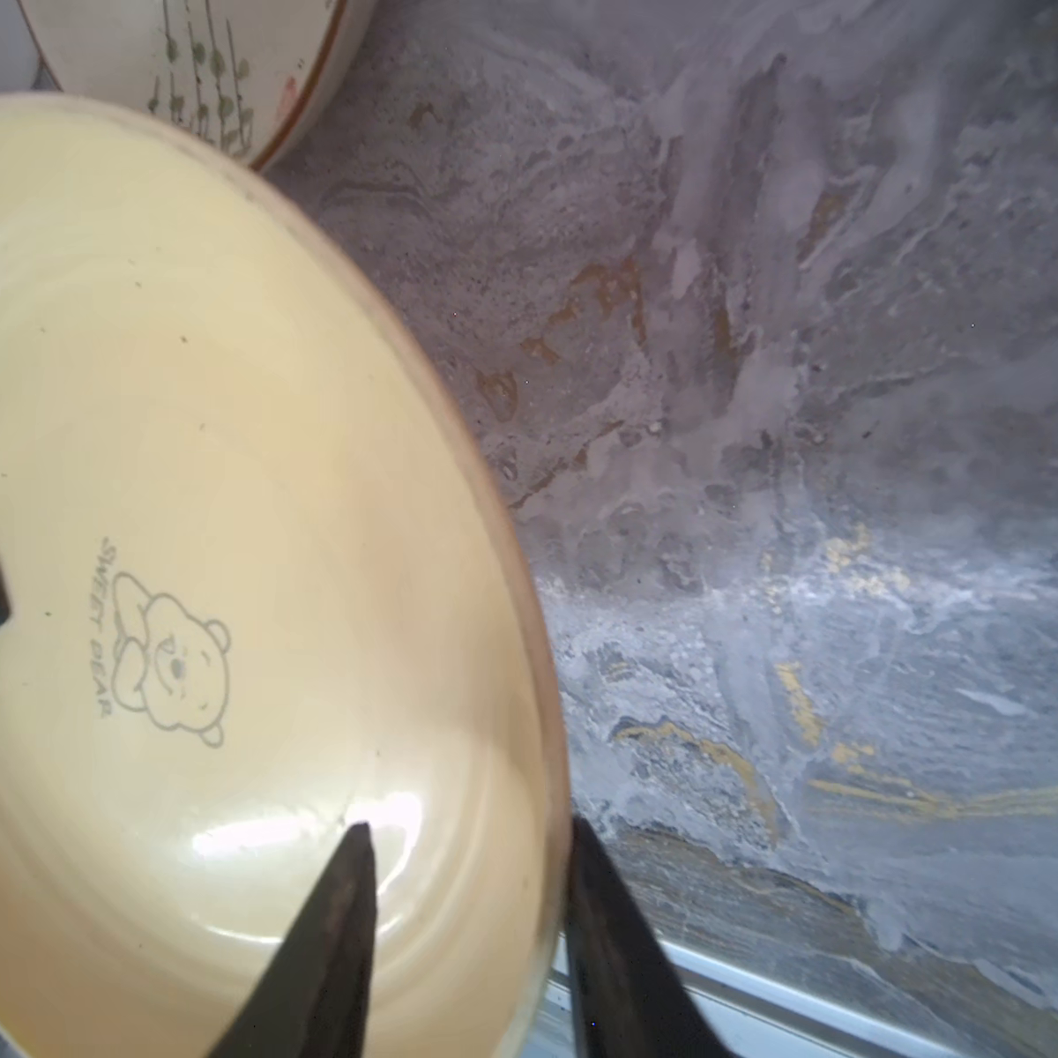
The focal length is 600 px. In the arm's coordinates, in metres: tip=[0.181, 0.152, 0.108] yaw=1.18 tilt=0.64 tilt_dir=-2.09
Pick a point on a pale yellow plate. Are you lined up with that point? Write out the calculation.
Pale yellow plate: at (109, 387)
Spot straight below the gripper: (496, 806)
Error right in the picture ~ -0.095 m
Error up in the picture ~ 0.058 m
Picture right, in the arm's axes = (cos(yaw), sin(yaw)) = (cos(1.18), sin(1.18)) = (0.381, 0.925)
Picture up, in the arm's axes = (-sin(yaw), cos(yaw)) = (-0.925, 0.381)
Move = error right * picture right + error up * picture up = -0.095 * (0.381, 0.925) + 0.058 * (-0.925, 0.381) = (-0.090, -0.066) m
Goal = tip + move = (0.181, 0.152) + (-0.090, -0.066) = (0.091, 0.086) m
Length of the move = sqrt((-0.090)**2 + (-0.066)**2) = 0.112 m
Lined up (within 0.02 m)? 0.112 >= 0.02, so no
